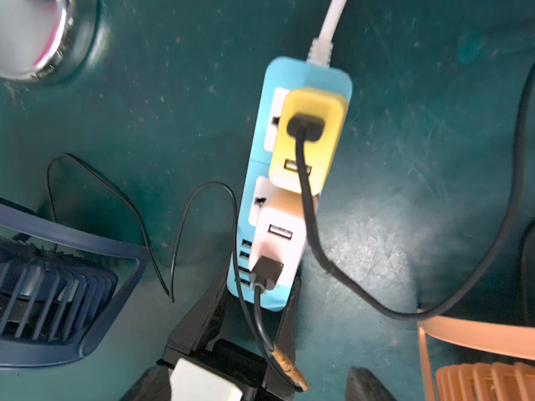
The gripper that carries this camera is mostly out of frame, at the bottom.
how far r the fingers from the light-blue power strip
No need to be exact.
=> 14 centimetres.
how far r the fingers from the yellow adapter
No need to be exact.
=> 11 centimetres.
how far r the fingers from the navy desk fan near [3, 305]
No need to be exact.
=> 20 centimetres.
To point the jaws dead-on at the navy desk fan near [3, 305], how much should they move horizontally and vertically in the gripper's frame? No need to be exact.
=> Left by 17 centimetres, down by 4 centimetres.
